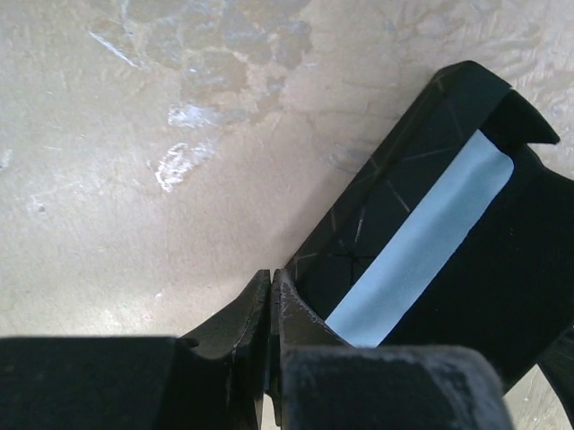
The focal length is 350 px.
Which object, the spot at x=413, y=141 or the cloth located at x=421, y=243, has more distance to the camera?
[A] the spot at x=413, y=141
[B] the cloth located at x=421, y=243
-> B
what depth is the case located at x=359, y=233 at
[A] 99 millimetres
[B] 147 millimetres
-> B
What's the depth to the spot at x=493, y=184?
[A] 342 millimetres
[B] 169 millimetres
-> B
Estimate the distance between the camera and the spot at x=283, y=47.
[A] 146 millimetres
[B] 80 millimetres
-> A
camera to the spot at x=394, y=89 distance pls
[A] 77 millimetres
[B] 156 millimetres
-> B
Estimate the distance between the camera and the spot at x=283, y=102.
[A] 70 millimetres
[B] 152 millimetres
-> B
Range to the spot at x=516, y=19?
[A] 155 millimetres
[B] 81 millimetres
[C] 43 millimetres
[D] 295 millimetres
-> A
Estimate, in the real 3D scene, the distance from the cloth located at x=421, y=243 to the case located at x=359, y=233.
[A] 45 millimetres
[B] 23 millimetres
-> A
